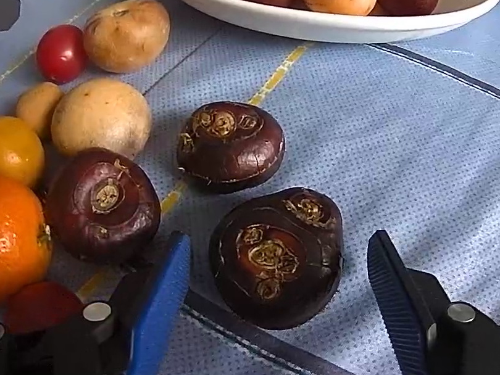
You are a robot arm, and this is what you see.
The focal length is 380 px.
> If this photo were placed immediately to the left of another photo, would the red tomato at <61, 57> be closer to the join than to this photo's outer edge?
No.
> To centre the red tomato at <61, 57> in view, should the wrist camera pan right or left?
Left.
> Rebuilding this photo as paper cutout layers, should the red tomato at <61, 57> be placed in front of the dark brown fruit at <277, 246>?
No.
